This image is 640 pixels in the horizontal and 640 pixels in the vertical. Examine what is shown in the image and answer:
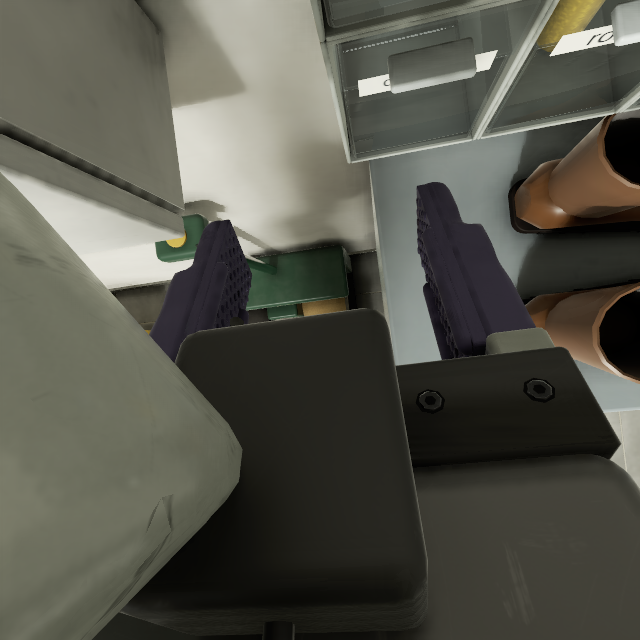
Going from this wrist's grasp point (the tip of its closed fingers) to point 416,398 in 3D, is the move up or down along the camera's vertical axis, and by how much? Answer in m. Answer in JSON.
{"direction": "down", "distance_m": 0.047}

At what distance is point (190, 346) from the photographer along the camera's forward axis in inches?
2.27

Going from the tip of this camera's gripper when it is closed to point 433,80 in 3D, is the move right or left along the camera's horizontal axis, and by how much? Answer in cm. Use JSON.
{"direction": "right", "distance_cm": 5.1}

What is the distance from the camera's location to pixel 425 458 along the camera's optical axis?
2.43 inches

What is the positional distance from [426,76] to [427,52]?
1.1 cm

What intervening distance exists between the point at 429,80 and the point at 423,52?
0.043 feet

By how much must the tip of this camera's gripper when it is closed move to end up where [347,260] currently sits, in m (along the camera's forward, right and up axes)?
(1.174, 0.090, 0.166)

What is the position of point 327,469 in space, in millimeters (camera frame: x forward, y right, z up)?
(41, 1, -15)

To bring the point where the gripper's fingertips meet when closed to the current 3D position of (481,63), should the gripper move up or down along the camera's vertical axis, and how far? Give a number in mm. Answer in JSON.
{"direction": "up", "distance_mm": 100}

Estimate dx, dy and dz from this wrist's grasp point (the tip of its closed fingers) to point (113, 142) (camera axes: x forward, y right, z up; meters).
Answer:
(0.062, -0.116, 0.063)

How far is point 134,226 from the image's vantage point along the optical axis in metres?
0.244

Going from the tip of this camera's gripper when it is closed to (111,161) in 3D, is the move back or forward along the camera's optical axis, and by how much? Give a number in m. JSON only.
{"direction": "forward", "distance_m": 0.058}

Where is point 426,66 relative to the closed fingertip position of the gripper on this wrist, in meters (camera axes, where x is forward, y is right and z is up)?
(0.032, 0.048, 0.086)

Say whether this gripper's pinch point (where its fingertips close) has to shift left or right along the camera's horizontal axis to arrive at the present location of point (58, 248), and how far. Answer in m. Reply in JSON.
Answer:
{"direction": "left", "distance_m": 0.022}

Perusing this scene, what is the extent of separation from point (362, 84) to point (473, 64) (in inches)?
2.22

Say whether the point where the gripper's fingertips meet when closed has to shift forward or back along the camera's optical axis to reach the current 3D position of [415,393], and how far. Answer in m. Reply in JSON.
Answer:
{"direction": "back", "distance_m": 0.085}

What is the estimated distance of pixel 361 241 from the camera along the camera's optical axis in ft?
4.149

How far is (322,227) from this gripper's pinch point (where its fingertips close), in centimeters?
86.2

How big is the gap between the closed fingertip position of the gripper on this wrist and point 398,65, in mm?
100

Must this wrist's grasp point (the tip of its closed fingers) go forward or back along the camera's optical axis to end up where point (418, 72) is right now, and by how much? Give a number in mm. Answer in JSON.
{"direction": "forward", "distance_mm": 33}
